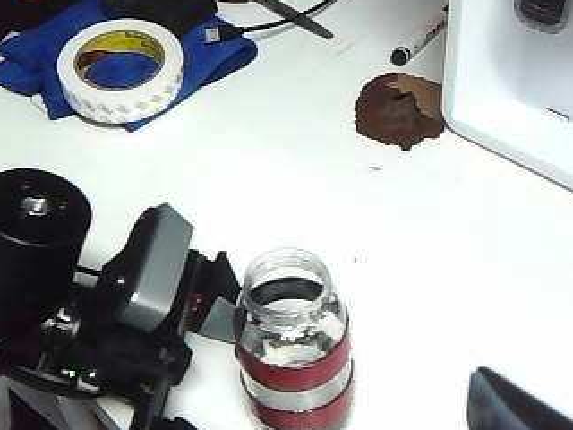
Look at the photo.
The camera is 18 inches above the table.
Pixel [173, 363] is 2 inches above the table.
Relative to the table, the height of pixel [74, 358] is 3 inches.
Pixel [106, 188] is 0 inches above the table.
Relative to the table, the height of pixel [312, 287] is 5 inches.
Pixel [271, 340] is 4 inches above the table.
